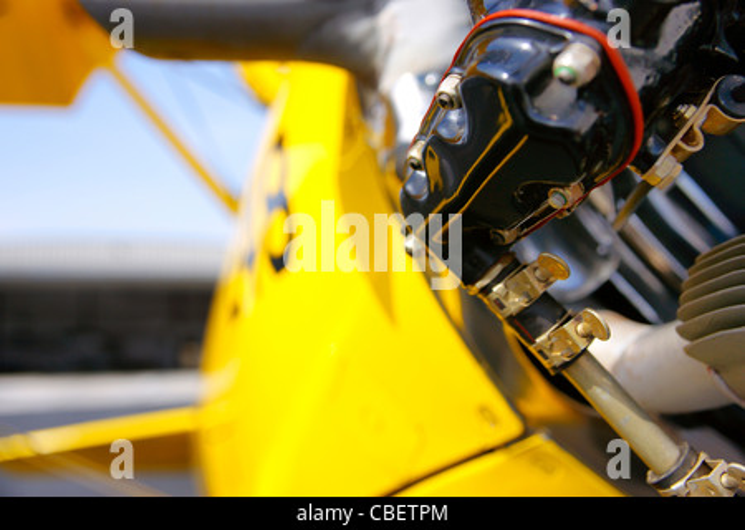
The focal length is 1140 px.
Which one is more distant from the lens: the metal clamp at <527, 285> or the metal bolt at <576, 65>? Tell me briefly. The metal clamp is the farther one.
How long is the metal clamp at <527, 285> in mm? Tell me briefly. Probably 58 mm.
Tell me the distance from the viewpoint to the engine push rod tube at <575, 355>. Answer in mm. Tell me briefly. 808 mm.
